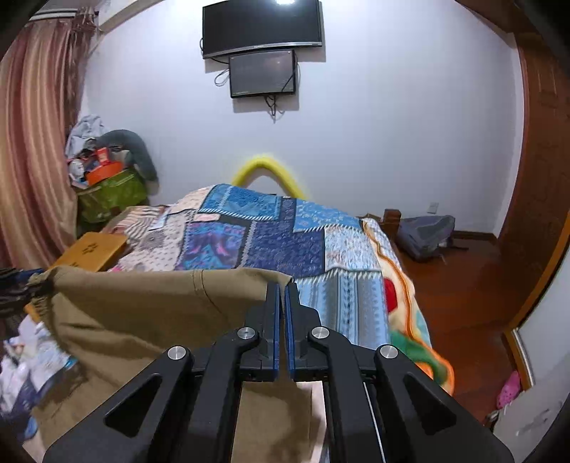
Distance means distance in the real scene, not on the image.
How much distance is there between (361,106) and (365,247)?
3.469 ft

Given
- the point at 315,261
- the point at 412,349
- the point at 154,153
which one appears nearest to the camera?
the point at 412,349

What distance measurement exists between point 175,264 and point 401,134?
4.621 feet

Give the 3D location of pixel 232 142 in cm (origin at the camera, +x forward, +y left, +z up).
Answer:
(132.5, 30.1, 61.0)

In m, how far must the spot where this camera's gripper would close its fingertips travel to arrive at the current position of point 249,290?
0.02

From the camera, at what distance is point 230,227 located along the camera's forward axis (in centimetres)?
61.2

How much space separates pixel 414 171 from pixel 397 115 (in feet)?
1.32

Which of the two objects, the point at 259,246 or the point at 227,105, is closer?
the point at 259,246

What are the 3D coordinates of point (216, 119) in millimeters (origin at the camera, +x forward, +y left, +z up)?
(1247, 406, 763)

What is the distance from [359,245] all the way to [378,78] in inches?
45.83

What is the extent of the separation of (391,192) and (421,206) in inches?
11.52

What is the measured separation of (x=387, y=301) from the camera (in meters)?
0.35

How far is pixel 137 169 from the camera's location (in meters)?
1.37

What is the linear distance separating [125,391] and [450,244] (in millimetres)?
1747

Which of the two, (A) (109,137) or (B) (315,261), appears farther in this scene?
(A) (109,137)

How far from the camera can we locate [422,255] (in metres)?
1.16

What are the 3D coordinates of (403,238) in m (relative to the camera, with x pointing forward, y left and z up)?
(1.235, -0.784, -0.012)

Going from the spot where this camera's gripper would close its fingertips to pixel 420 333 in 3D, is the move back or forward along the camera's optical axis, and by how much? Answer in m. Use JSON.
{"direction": "forward", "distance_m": 0.163}

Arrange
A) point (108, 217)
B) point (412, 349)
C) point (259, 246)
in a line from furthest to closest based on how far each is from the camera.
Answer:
point (108, 217) → point (259, 246) → point (412, 349)

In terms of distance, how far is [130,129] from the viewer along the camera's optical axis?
1.30m

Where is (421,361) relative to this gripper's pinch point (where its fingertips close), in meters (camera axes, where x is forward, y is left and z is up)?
(0.117, -0.220, -0.157)

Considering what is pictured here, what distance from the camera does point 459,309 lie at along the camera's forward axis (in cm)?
89.8

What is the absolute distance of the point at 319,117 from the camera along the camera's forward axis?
1172 millimetres

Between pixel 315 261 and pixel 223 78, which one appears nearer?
pixel 315 261

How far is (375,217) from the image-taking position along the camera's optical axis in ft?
4.82

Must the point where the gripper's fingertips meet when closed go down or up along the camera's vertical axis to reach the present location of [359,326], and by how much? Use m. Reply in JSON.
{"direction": "down", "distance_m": 0.112}

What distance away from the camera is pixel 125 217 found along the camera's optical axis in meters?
0.91
